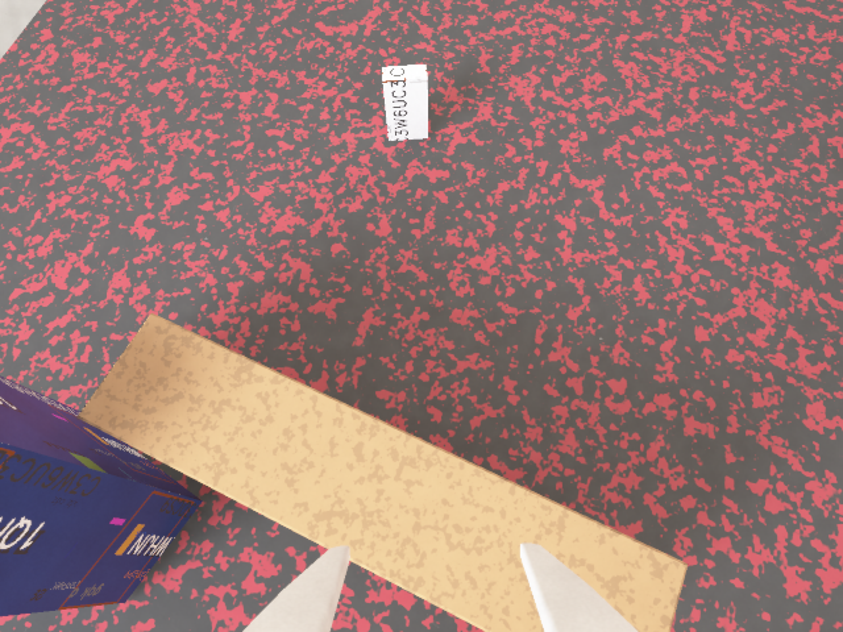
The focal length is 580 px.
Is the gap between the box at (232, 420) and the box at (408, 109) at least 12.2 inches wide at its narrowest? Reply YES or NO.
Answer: NO
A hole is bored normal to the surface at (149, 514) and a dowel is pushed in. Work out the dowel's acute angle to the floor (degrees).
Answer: About 0 degrees
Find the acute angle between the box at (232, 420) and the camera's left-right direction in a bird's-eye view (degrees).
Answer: About 25 degrees
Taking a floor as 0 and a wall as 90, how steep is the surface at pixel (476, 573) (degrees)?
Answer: About 0 degrees
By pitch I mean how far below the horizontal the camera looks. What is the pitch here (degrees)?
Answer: About 66 degrees
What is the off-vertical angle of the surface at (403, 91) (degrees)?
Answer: About 0 degrees
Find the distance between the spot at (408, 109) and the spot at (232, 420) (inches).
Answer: About 9.1 inches
